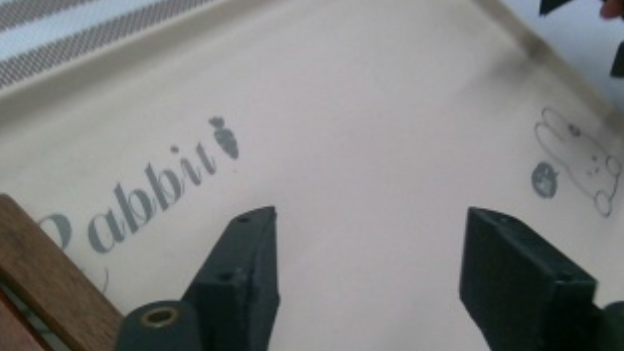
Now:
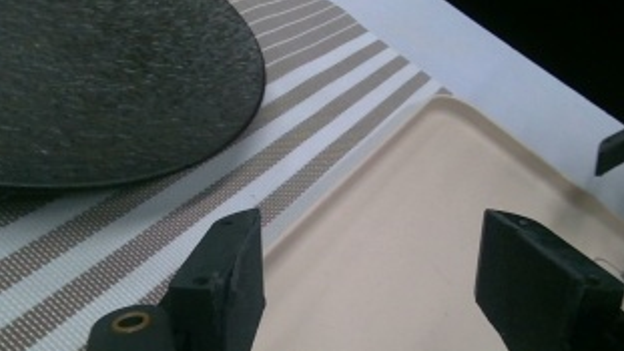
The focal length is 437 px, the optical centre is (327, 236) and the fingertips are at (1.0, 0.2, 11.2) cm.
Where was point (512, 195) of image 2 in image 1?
[463, 40]
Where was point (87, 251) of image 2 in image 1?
out of view
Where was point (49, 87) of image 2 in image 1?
out of view
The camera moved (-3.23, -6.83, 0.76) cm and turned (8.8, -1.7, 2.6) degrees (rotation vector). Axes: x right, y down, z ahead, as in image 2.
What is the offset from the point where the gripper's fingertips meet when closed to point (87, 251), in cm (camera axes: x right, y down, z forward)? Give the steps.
Same point in image 1: out of view, so can't triangulate
Estimated depth ≈ 17.2 cm
Right of the camera = (x − centre x) × depth / focal length = (87 − 327) × 17.2 / 437 = -9.4 cm
Down from the camera = (y − centre y) × depth / focal length = (251 − 236) × 17.2 / 437 = 0.6 cm
From the fingertips = (right, down, depth) − fingertips = (-9.4, 0.6, 17.2) − (1.0, 0.2, 11.2) = (-10.4, 0.4, 6.0) cm
Between the fingers? no
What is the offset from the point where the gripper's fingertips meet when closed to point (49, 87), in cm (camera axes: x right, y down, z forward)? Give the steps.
Same point in image 1: out of view, so can't triangulate
Estimated depth ≈ 19.8 cm
Right of the camera ≈ -12.7 cm
Down from the camera ≈ -6.9 cm
From the fingertips = (right, down, depth) − fingertips = (-12.7, -6.9, 19.8) − (1.0, 0.2, 11.2) = (-13.7, -7.1, 8.6) cm
Between the fingers? no
